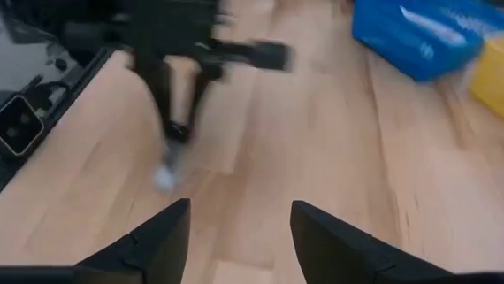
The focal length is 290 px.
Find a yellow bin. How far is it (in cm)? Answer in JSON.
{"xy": [488, 82], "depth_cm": 30.4}
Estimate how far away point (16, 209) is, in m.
0.239
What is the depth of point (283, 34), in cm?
41.3
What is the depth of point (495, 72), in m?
0.296
